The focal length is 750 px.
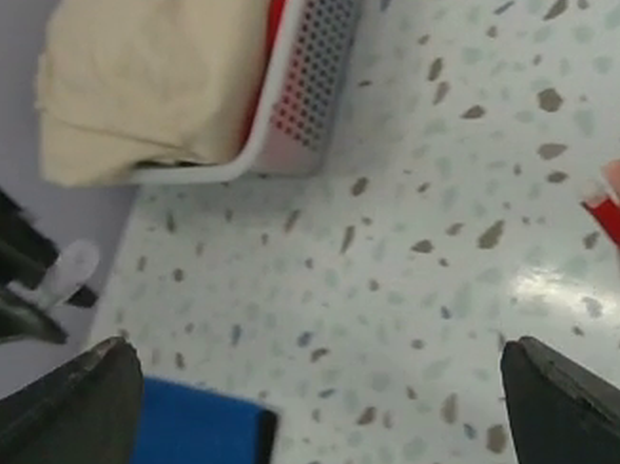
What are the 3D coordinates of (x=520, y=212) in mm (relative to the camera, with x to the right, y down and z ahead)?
(145, -14, 513)

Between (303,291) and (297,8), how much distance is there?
0.760 ft

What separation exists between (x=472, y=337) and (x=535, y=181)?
115 mm

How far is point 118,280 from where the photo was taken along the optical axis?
86.3 cm

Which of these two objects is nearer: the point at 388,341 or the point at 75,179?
the point at 388,341

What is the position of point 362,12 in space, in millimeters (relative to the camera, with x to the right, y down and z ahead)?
(48, -199, 686)

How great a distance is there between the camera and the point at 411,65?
2.046ft

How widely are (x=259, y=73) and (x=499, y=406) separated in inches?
12.38

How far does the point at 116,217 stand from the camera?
0.90 metres

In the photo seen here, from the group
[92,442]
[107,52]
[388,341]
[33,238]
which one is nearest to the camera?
[92,442]

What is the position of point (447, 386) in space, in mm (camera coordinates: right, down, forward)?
(96, 108, 517)

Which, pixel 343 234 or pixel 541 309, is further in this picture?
pixel 343 234

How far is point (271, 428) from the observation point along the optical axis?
62.1 cm

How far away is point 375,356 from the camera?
1.866 ft

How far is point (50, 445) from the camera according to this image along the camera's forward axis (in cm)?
10.0

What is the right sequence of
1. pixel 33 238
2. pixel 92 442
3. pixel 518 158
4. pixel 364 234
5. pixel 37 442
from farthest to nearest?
pixel 364 234, pixel 518 158, pixel 33 238, pixel 92 442, pixel 37 442

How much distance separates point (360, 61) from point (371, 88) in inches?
1.36

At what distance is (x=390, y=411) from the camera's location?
0.55 metres

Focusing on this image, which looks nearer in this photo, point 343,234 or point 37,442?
point 37,442

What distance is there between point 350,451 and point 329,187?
8.87 inches

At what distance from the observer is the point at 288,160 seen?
2.058 ft

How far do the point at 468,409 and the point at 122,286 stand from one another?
479 mm

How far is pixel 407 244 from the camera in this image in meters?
0.58
